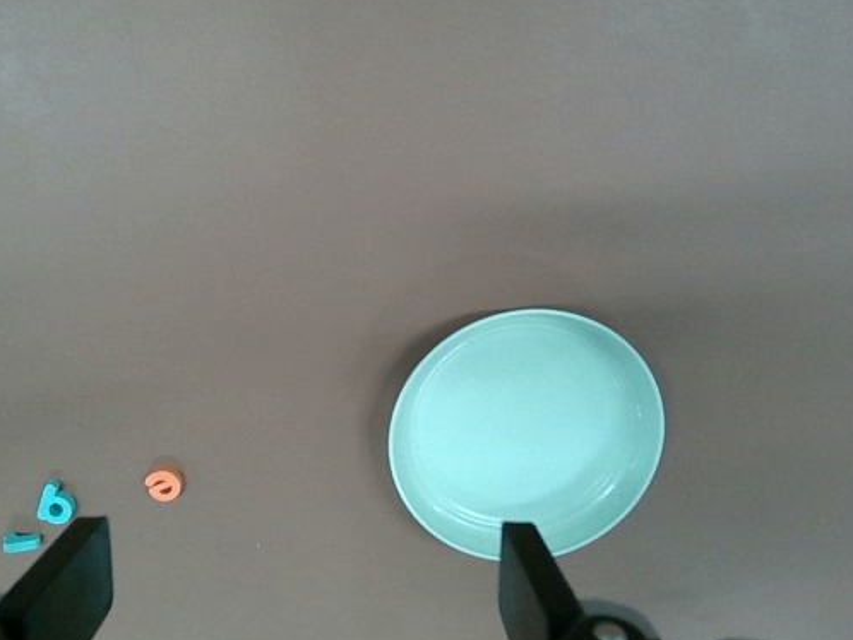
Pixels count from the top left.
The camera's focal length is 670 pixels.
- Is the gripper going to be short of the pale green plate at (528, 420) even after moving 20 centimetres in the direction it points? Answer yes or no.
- Yes.
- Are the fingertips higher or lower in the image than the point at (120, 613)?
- Higher.
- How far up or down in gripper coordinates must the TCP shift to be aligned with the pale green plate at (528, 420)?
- Down 7.1 centimetres.
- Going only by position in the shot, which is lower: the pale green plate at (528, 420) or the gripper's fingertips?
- The gripper's fingertips.
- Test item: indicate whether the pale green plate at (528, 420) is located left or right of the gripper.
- Right.
